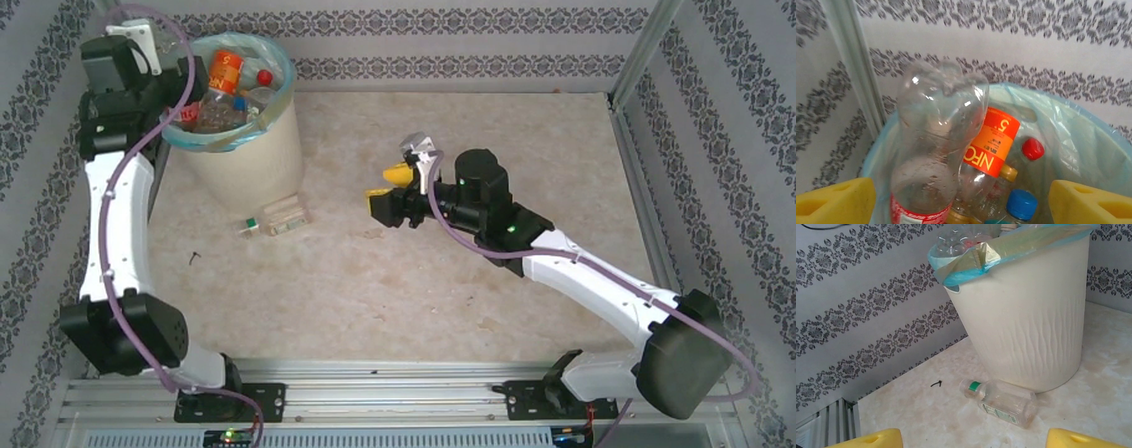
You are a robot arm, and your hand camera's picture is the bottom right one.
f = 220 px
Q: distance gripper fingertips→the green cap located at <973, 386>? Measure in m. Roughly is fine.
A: I'd put it at 0.36 meters.
